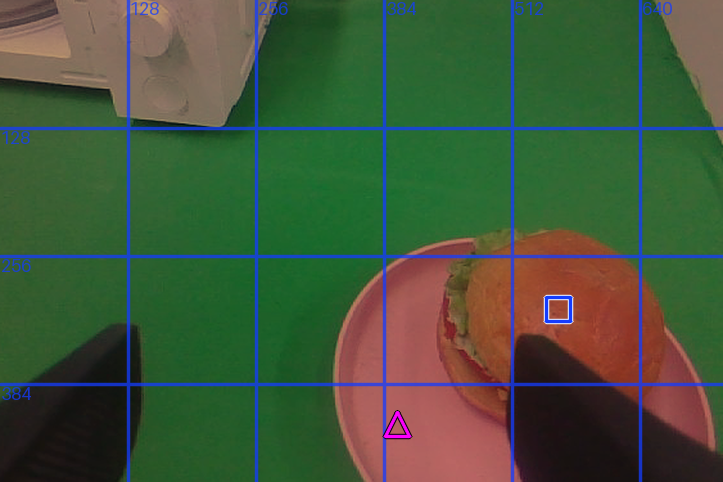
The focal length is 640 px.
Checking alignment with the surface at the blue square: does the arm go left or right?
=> right
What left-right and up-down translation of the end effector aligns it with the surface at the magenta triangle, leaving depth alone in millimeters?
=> 40 right; 170 down
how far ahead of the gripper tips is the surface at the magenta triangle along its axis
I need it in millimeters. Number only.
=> 191
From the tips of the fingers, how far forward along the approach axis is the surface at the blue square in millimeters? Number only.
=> 166
